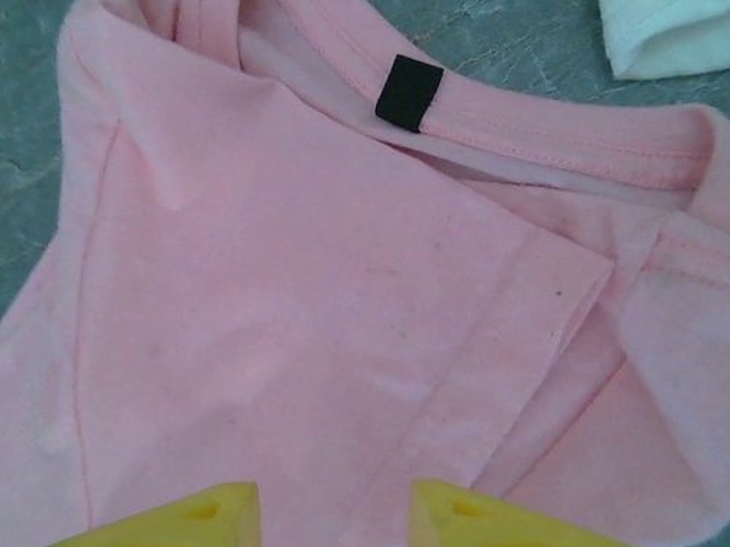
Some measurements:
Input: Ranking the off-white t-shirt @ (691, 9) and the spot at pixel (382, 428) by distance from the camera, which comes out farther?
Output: Looks like the spot at pixel (382, 428).
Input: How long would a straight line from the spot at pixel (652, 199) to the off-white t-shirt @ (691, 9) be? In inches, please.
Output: Roughly 1.9 in.
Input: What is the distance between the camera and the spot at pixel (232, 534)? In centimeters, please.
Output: Around 7.0 cm.
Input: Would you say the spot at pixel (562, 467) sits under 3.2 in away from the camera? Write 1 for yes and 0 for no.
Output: 0
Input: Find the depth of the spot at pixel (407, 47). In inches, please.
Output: Its depth is about 7.2 in.
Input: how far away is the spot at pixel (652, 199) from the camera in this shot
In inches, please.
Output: The depth is 6.4 in.
